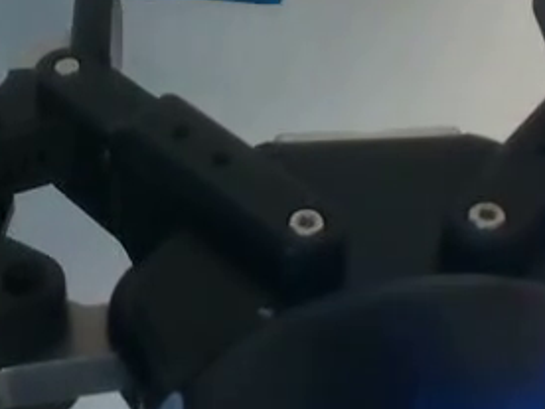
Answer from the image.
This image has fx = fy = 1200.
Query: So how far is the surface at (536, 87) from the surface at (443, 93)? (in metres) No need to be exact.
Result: Best guess: 0.03 metres.
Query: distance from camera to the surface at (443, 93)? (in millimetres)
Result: That's 383 millimetres.
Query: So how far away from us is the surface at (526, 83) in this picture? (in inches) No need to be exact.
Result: 15 inches.
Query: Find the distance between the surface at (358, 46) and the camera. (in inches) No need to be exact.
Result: Looks like 14 inches.
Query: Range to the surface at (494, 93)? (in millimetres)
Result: Maybe 384 millimetres.
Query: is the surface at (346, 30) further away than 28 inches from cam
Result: no
